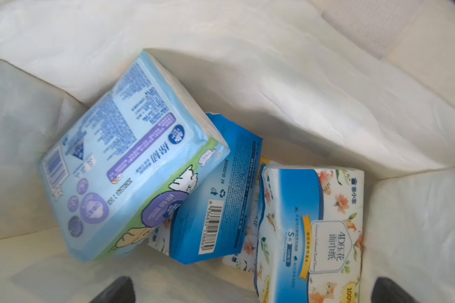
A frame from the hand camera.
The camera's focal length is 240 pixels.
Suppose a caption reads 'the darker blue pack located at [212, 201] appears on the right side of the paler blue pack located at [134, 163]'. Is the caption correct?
Yes.
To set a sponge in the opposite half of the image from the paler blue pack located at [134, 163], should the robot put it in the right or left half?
Right.
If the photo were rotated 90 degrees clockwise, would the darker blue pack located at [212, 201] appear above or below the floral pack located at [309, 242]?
Above.
